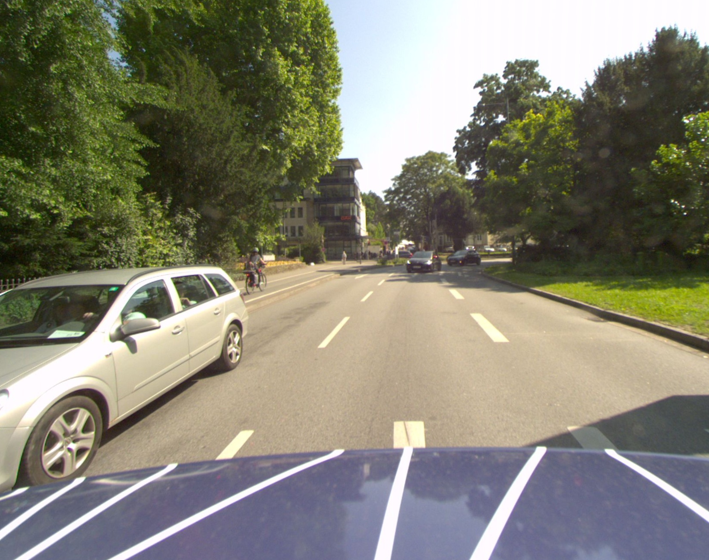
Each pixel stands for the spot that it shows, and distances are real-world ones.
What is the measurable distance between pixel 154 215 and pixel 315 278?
10077mm

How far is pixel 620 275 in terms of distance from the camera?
1403 centimetres

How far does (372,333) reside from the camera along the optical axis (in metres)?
8.17

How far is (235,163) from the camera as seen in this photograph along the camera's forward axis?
60.8ft

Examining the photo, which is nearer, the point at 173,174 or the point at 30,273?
the point at 30,273

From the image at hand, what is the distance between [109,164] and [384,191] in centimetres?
6707

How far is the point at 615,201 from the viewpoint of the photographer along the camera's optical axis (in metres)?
20.4

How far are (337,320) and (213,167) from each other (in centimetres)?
1143

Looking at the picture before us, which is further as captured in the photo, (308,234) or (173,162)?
(308,234)

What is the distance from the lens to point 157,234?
15936mm

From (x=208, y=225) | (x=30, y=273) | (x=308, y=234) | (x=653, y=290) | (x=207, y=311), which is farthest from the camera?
(x=308, y=234)

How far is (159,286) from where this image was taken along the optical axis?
4.81 meters

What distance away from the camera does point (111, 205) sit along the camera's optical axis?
14329mm

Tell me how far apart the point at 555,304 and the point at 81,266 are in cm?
1382

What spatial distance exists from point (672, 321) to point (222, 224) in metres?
18.1

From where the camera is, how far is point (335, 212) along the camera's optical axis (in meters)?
75.0

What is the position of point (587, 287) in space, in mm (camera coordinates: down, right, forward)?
(276, 7829, 12237)

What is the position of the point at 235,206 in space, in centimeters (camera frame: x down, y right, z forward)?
(-393, -612, 2175)

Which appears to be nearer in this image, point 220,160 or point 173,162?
point 220,160

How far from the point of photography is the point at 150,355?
13.3 ft

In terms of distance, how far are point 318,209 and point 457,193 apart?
978 inches

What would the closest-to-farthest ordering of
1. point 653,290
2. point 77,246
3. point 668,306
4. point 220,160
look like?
point 668,306
point 653,290
point 77,246
point 220,160

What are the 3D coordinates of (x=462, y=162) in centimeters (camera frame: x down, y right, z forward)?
(-1098, 1024, 3506)
